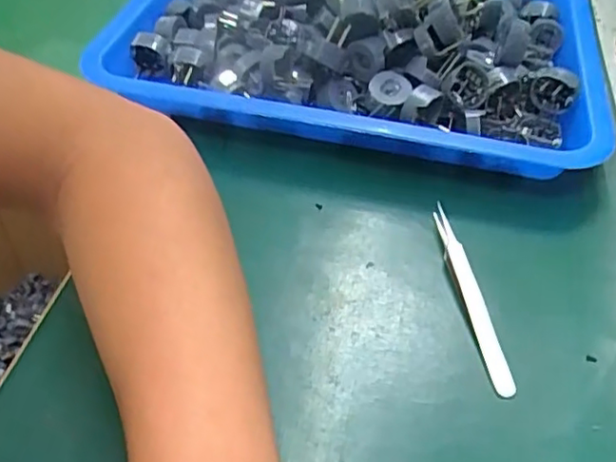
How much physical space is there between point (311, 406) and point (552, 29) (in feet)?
1.18

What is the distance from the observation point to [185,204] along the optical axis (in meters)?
0.27

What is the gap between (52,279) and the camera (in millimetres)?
1166

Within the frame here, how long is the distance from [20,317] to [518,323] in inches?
34.58

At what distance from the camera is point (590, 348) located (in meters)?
0.30

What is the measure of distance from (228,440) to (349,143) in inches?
8.71

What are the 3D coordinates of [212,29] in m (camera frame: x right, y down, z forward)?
(-0.069, -0.144, 0.456)

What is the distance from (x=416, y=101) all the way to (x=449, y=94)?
0.02m

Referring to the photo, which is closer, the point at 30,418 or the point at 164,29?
the point at 30,418

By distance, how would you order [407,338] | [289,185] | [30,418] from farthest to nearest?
[289,185]
[407,338]
[30,418]

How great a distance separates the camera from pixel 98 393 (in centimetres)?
25.5

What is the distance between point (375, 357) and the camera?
292 millimetres

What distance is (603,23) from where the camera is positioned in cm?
54.8

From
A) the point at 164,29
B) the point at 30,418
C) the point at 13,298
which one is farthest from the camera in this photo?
the point at 13,298

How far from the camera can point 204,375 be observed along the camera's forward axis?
0.23m

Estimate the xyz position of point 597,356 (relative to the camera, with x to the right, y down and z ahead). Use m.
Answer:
(0.134, 0.058, 0.295)

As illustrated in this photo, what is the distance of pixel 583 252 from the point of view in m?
0.35

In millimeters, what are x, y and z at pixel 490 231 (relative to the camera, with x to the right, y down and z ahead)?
(104, 0, 361)

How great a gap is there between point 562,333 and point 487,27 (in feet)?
0.84

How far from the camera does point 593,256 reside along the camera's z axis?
1.126 feet

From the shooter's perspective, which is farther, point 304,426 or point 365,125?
point 365,125

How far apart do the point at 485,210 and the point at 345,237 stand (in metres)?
0.09

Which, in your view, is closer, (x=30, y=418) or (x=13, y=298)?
(x=30, y=418)
